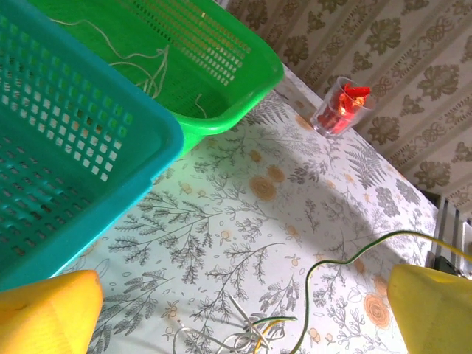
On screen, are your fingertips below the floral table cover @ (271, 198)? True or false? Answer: true
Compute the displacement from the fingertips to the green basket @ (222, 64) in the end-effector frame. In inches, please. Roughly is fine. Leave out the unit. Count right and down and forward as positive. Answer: [-1, -1, 16]
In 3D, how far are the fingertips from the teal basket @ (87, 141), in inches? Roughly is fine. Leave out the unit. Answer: 8
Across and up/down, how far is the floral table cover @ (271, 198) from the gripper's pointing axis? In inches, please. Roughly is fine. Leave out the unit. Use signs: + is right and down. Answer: [2, 5]
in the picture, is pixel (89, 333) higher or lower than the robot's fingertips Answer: lower
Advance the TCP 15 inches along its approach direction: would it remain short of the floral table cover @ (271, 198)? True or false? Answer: false
